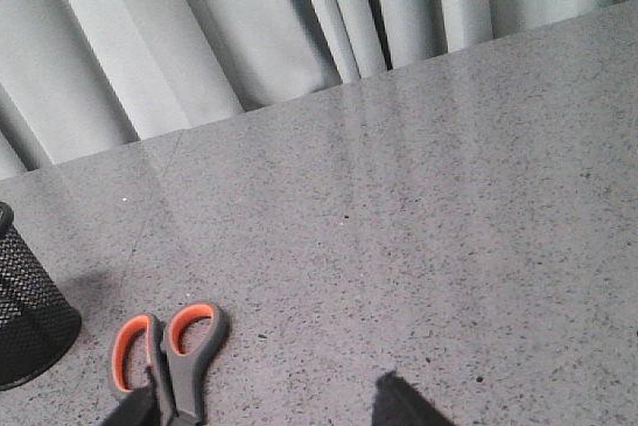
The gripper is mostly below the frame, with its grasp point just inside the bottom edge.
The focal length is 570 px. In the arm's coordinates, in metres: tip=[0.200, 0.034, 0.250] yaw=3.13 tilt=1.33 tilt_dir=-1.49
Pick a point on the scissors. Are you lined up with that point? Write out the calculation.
Scissors: pixel (175, 368)
Going straight down, the gripper lands: below the picture
Error right in the picture ≈ -0.100 m
Error up in the picture ≈ 0.160 m
Picture right, in the arm's axes = (cos(yaw), sin(yaw)) = (cos(3.13), sin(3.13)) = (-1.000, 0.012)
Picture up, in the arm's axes = (-sin(yaw), cos(yaw)) = (-0.012, -1.000)
Move = error right * picture right + error up * picture up = -0.100 * (-1.000, 0.012) + 0.160 * (-0.012, -1.000) = (0.098, -0.161) m
Target = tip + move = (0.200, 0.034) + (0.098, -0.161) = (0.298, -0.127) m
Distance to move = sqrt(0.098^2 + (-0.161)^2) = 0.188 m
Lined up (within 0.02 m)? 0.188 >= 0.02, so no
